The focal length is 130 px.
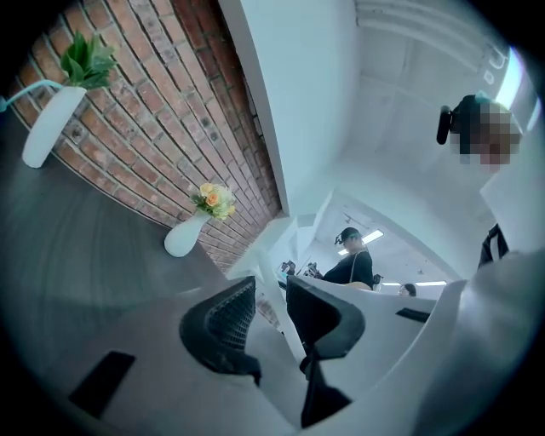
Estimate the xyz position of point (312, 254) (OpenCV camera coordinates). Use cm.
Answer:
(154.4, 148.5, 456.1)

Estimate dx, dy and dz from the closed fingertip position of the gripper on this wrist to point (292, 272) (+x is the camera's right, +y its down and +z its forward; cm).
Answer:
(55.2, 149.1, 313.6)

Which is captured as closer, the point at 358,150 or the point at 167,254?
the point at 167,254

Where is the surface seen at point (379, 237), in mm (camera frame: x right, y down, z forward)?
(2764, 582, 2707)

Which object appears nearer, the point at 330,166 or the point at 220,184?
the point at 220,184

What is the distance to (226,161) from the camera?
0.605 metres

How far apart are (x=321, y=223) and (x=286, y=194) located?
3876 millimetres

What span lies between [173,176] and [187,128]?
0.655 feet

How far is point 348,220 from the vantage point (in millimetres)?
3377

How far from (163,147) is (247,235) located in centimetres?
95.5

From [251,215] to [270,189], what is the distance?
10.46 inches

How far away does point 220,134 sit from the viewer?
1.623ft

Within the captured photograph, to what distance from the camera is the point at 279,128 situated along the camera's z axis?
21.96 inches

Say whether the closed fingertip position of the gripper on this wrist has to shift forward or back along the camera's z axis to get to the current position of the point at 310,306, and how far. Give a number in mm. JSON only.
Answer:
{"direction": "back", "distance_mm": 43}

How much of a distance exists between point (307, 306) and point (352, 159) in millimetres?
2216

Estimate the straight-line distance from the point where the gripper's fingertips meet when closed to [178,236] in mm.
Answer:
435

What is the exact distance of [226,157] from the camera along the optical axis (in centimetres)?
59.0

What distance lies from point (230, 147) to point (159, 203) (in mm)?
411

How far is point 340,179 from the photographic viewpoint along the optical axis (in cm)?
158.3

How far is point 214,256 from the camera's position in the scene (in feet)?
3.091

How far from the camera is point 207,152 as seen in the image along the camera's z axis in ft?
1.629

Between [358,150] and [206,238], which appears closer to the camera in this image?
[206,238]

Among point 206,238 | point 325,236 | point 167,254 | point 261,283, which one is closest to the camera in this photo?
point 167,254

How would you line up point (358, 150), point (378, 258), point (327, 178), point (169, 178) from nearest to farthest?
point (169, 178)
point (327, 178)
point (358, 150)
point (378, 258)

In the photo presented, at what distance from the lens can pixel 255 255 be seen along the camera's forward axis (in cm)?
129.2

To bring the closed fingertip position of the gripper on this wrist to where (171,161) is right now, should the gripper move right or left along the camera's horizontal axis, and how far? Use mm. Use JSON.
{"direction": "left", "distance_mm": 392}

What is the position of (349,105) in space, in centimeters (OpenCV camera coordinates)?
(91.0, -128.0, 108.7)
